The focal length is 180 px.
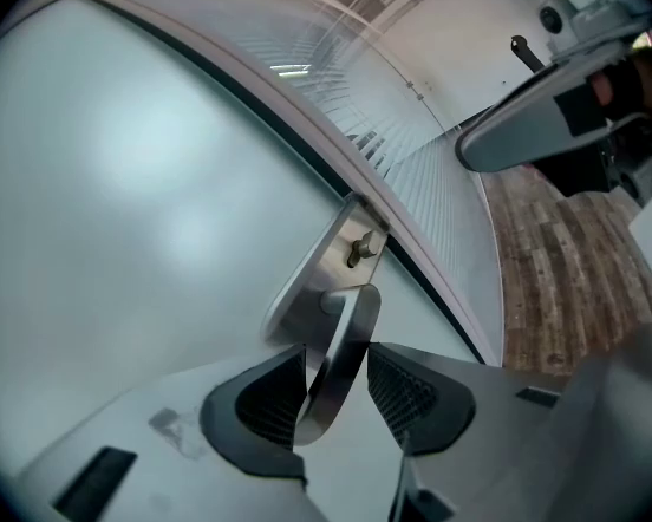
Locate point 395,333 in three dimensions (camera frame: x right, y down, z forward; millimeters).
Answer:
(96, 103, 231)

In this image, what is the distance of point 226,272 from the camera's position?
0.136 meters

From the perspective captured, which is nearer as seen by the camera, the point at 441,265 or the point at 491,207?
the point at 441,265

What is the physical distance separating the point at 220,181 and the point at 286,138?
0.327ft

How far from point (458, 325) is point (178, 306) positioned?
1.494 feet

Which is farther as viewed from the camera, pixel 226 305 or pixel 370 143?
pixel 370 143

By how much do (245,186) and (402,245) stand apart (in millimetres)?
210

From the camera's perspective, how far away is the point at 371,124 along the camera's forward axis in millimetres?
320

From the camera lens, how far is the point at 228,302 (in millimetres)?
132

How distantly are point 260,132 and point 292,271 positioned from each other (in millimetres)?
166

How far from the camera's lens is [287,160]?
19.1 centimetres

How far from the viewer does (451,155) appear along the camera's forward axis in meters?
0.759

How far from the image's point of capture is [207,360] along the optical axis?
4.40 inches

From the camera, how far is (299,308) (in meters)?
0.155

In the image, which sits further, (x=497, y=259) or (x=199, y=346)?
(x=497, y=259)

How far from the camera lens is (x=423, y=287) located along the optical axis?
0.278 meters

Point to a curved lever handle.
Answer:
(340, 359)

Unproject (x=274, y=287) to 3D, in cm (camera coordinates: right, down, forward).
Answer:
(-4.6, 2.4, 15.6)
